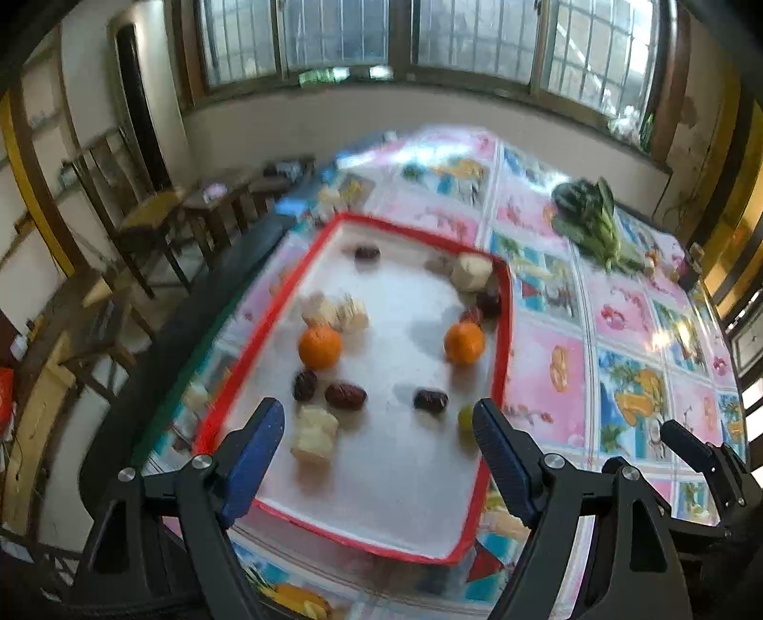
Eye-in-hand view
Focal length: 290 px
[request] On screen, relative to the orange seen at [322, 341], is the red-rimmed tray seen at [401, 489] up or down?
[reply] down
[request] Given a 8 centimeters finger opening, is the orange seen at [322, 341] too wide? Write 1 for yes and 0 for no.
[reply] 0
